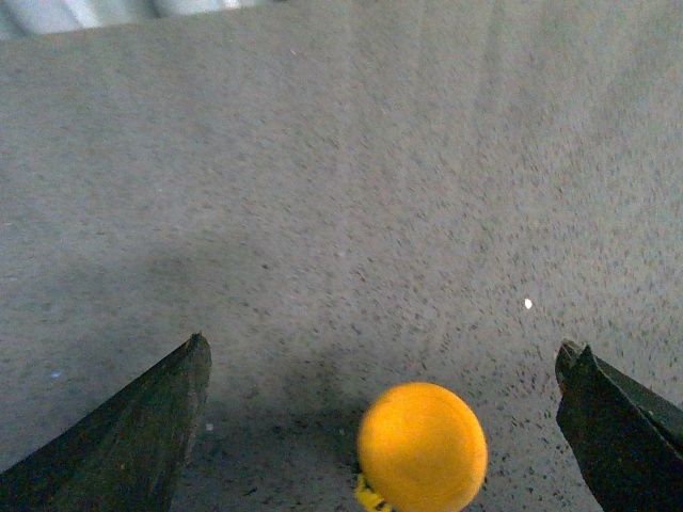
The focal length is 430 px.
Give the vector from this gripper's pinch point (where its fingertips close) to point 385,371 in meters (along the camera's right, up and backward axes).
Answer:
(0.013, -0.032, -0.107)

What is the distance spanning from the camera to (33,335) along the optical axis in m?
0.223

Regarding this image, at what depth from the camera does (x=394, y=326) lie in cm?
22.3

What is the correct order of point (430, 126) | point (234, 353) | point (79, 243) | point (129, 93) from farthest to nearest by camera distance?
point (129, 93), point (430, 126), point (79, 243), point (234, 353)

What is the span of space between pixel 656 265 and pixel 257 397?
9.15 inches

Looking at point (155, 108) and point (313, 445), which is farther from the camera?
point (155, 108)

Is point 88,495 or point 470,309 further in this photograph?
point 470,309

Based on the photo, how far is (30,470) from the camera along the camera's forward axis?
0.061m

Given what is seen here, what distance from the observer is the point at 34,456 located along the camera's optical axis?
6.4cm

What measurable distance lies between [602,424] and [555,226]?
200mm

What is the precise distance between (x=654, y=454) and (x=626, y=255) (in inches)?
8.26

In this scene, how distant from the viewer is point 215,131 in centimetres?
32.0

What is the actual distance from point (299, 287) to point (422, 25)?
31.9 centimetres

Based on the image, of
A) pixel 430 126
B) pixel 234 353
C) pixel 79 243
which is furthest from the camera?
pixel 430 126

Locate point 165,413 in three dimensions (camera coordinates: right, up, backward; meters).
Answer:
(-0.033, -0.028, -0.079)

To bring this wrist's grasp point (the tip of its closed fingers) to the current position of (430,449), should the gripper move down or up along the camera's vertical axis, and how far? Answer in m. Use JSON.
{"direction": "down", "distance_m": 0.033}

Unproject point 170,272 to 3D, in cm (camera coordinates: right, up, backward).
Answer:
(-9.9, -0.6, -24.6)

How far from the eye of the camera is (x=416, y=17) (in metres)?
0.422

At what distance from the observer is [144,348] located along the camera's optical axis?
218 millimetres

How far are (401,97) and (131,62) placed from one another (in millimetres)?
244

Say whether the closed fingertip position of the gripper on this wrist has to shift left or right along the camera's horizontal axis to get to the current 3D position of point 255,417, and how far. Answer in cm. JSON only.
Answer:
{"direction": "left", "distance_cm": 4.9}

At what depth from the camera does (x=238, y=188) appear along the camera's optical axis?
0.935 ft

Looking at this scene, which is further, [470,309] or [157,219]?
[157,219]

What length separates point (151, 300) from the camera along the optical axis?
235mm

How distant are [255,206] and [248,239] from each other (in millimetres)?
27

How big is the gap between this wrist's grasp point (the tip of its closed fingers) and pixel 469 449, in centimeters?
4.7

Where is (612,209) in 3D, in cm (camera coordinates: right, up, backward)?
(17.1, 3.3, -26.7)
